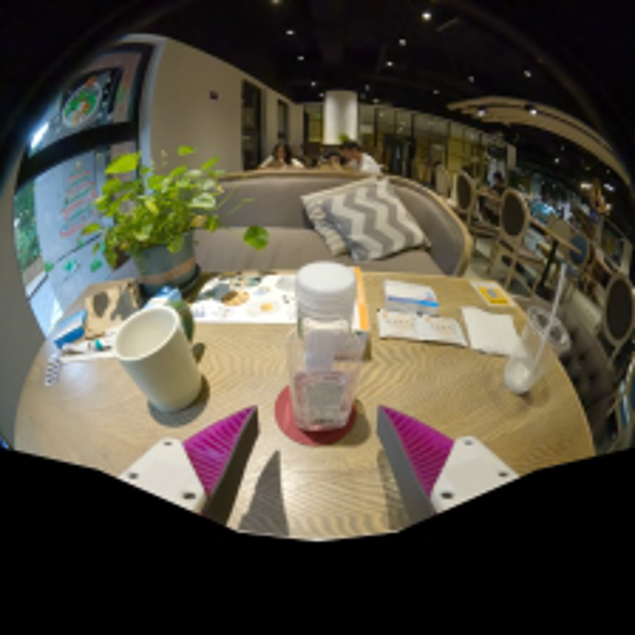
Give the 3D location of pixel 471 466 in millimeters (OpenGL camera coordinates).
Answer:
(64, -62, -72)

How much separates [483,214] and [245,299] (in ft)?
13.582

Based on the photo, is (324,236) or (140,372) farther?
(324,236)

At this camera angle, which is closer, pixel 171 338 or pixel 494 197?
pixel 171 338

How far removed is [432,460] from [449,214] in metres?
1.175

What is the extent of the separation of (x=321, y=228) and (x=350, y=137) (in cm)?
414.9

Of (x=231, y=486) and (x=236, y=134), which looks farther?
(x=236, y=134)

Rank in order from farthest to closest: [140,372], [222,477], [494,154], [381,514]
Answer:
[494,154] → [140,372] → [381,514] → [222,477]

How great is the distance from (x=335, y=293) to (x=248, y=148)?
4.101 meters

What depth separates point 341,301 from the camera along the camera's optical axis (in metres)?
0.154

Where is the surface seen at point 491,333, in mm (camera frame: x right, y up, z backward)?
(308, -29, -359)

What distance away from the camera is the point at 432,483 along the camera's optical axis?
2.74 inches

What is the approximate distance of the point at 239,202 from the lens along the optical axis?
4.087ft

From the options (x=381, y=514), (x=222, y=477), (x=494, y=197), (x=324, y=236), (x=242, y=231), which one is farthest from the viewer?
(x=494, y=197)

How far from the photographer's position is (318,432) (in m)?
0.237

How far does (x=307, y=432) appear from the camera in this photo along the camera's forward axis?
9.33 inches

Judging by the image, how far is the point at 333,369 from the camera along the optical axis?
17.6 cm

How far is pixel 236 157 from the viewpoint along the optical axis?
2600 mm

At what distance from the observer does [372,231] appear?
1.034m

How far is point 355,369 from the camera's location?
0.606 ft

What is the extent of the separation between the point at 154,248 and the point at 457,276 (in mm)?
1060

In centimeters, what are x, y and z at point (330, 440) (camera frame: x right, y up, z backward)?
(1.2, -12.6, -23.0)

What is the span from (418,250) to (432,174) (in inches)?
210.23
